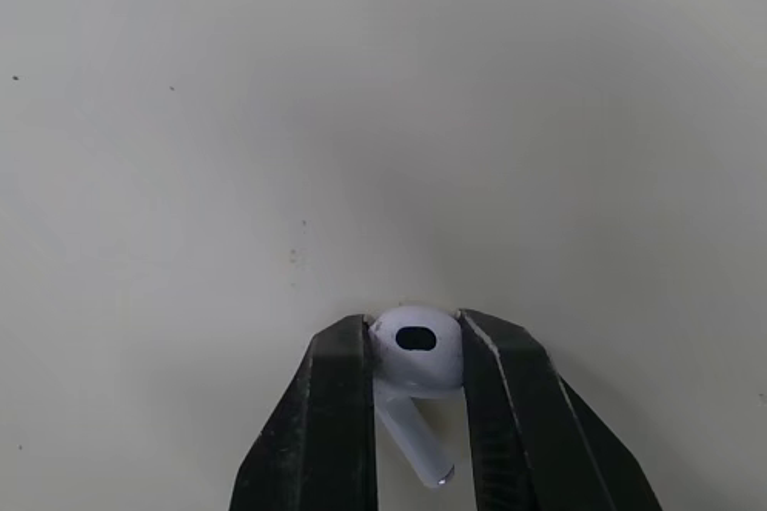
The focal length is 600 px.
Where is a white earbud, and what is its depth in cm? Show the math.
Location: (415, 339)
Edge pixels: (414, 306), (423, 483)
Span in the image = sqrt((423 - 414)^2 + (483 - 306)^2) = 177 px
True span ≈ 3.1 cm
Depth = focal length * true span / span in the image = 600 * 3.1 / 177 = 10.5 cm
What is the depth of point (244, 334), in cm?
11.2
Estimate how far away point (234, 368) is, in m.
0.11
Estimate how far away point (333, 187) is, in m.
0.11
